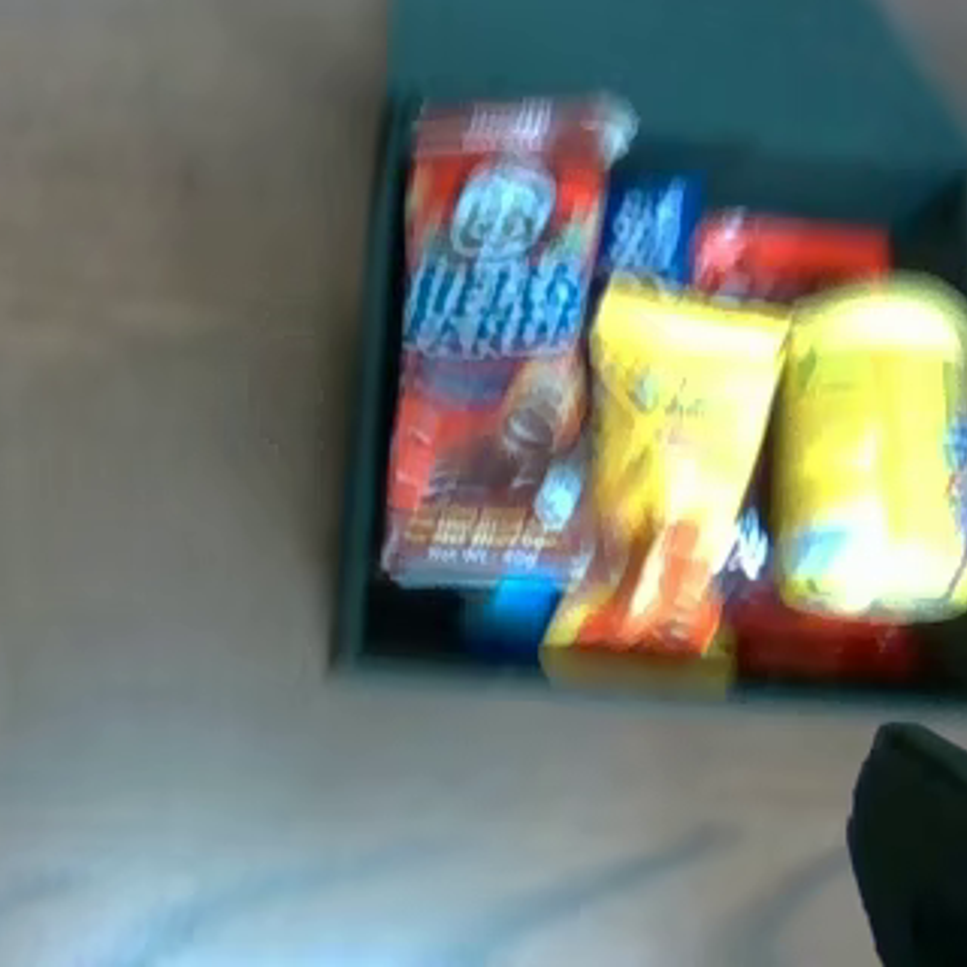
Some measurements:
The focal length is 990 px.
Query: In this camera frame, is the red packet at (512, 155) above or below where the gripper is pointing, i.e. should it move up or down?
Result: up
Query: Side of the red packet at (512, 155) with respect to the end effector: left or right?
Result: right
Query: I need the distance from the fingertips to the blue packet at (651, 216). (Unit: metres)
Result: 0.274
Query: how much distance between gripper fingers and the yellow packet at (684, 352)
(Unit: metres)
Result: 0.223
